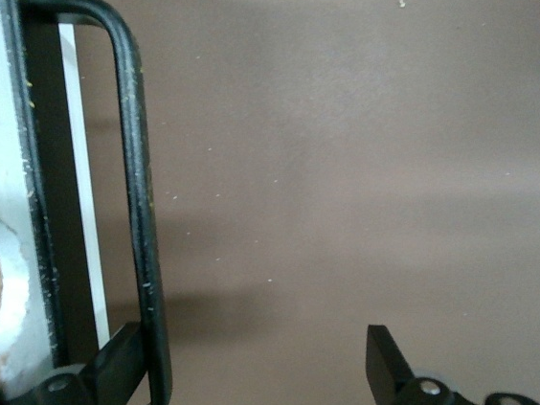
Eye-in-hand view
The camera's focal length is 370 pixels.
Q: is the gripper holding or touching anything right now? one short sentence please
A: it doesn't look like the gripper at the bottom is holding anything.
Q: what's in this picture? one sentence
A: a close view of a plain brownish surface with small pale specks, a curved black bar and a whitish strip on the left, and dark gripper parts along the bottom edge.
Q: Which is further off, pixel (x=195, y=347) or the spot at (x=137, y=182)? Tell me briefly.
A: Pixel (x=195, y=347) is deeper.
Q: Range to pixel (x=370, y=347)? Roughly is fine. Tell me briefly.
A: Looks like 144 millimetres.
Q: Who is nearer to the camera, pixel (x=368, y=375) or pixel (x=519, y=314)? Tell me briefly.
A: That's pixel (x=368, y=375).
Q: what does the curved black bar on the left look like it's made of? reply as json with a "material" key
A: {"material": "painted metal"}
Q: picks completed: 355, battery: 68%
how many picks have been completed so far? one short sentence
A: 355 picks have been completed.
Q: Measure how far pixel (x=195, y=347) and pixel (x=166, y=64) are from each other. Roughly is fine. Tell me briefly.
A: approx 221 millimetres
